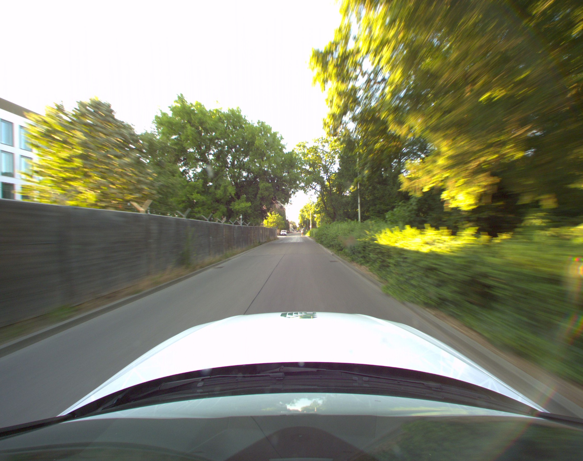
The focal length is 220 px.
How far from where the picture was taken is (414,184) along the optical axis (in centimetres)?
535

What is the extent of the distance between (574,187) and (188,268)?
34.9 ft

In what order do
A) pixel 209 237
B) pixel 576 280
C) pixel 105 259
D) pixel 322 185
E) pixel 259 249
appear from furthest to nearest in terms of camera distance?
pixel 322 185, pixel 259 249, pixel 209 237, pixel 105 259, pixel 576 280

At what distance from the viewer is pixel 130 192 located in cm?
830

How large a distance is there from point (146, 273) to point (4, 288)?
3272 millimetres

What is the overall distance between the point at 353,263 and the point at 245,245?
12.4m

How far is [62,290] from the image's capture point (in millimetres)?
4390

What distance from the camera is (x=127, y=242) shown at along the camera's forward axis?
19.9 feet

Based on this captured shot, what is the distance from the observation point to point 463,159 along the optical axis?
14.5 ft

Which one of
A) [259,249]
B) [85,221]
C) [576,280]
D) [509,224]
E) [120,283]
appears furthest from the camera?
[259,249]

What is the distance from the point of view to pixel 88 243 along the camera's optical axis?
494 cm

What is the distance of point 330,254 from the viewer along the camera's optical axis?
561 inches

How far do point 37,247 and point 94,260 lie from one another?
114cm

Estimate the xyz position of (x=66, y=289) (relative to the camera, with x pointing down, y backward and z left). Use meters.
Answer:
(1.22, -4.47, 4.70)

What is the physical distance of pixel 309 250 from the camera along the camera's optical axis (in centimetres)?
1714

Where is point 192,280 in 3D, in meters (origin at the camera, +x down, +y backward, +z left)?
(1.84, -7.97, 3.78)

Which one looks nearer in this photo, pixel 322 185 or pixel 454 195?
pixel 454 195

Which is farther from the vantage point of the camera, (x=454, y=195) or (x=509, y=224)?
(x=509, y=224)

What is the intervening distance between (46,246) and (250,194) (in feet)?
71.1

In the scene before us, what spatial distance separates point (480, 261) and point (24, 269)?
24.0ft

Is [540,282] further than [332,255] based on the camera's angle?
No

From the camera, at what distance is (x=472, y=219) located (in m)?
7.42

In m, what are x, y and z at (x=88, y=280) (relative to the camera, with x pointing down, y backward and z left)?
(1.13, -4.91, 4.66)
